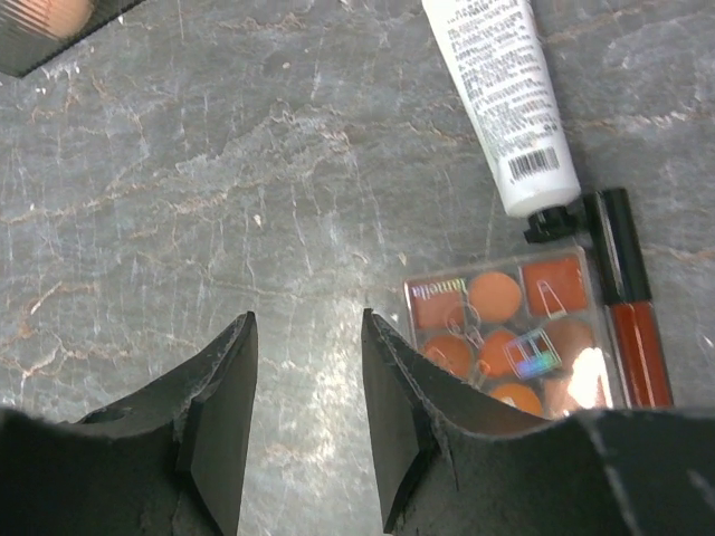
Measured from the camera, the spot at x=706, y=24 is 17.1 cm away.
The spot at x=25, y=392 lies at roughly 27.9 cm from the camera.
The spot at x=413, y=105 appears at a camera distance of 20.4 cm.
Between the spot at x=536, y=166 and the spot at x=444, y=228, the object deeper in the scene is the spot at x=444, y=228.
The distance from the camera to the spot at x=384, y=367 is 10.0 cm.
